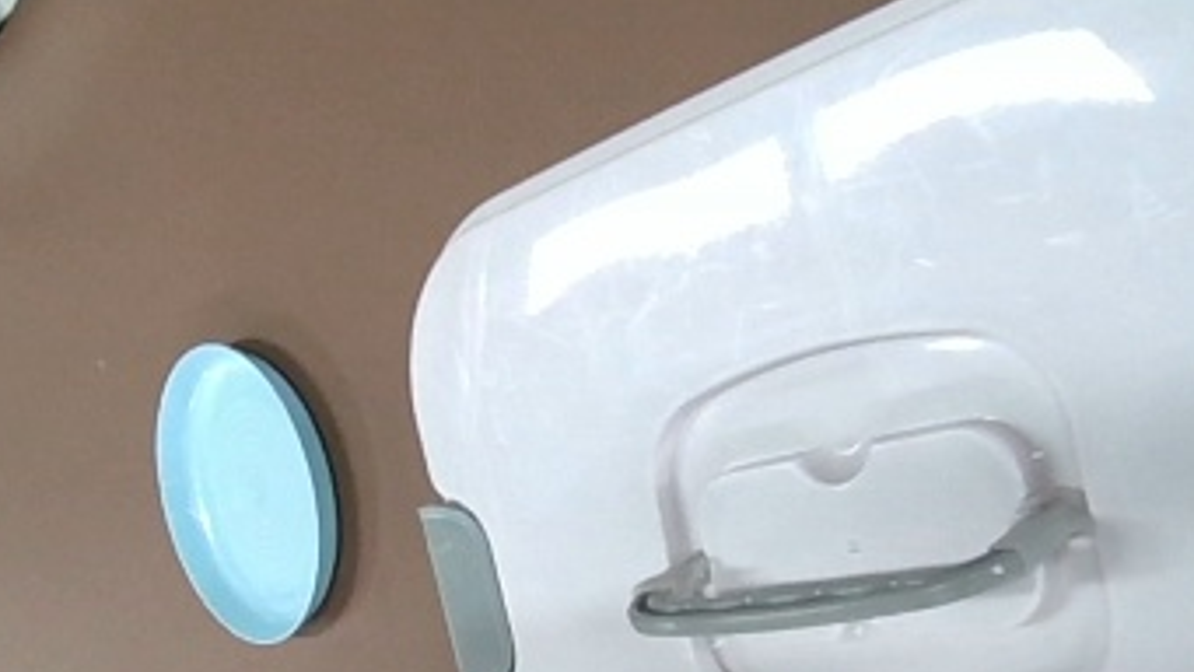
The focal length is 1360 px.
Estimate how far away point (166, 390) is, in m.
0.850
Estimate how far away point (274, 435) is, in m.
0.788
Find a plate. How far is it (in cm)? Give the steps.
Location: (243, 470)
Opposite edges: (223, 345), (272, 642)
Apparent size = √((272 − 223)² + (642 − 345)²) = 301 px
Physical size ≈ 18.4 cm
Depth = focal length × physical size ÷ apparent size = 1360 × 18.4 ÷ 301 = 83.1 cm
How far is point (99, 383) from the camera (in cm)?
97.4
